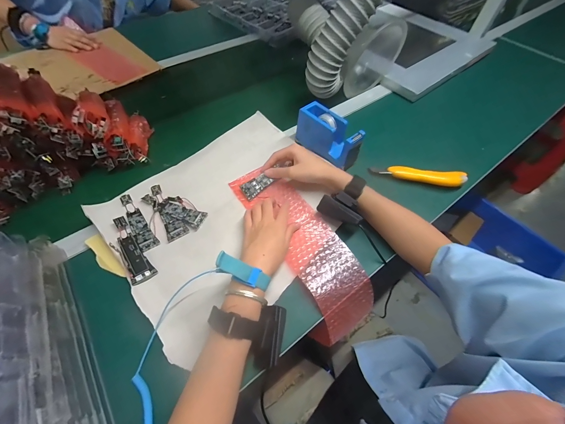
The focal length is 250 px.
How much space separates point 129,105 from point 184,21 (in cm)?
82.3

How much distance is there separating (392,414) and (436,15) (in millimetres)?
1237

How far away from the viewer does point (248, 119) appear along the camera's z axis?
21.55 inches

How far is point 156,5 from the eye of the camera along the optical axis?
3.362ft

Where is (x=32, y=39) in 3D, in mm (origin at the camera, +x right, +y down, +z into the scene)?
(-712, -491, 700)

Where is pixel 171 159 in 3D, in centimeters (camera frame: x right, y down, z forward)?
(-34.2, -16.1, 75.5)

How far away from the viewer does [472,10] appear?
0.919 meters

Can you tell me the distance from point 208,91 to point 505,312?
82.4cm

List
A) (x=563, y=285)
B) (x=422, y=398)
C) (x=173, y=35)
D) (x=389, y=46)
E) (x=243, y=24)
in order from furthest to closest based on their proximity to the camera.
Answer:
(x=173, y=35), (x=243, y=24), (x=389, y=46), (x=422, y=398), (x=563, y=285)

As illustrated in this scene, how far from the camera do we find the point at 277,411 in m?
0.472

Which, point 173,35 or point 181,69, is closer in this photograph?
point 181,69

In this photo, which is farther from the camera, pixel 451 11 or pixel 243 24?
pixel 451 11

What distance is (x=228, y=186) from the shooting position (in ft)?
1.506

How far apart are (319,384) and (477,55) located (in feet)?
3.207

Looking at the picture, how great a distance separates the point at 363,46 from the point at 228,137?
35.3cm

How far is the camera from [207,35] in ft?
4.108

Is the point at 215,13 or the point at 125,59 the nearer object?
the point at 125,59

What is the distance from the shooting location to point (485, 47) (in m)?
0.736

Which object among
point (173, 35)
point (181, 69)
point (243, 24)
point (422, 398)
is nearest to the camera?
point (422, 398)

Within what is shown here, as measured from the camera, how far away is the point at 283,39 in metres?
0.740

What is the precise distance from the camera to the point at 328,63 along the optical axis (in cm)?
46.6

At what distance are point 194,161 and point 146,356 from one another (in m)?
0.329

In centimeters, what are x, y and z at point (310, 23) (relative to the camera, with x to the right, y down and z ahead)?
(5.8, -39.9, 52.0)
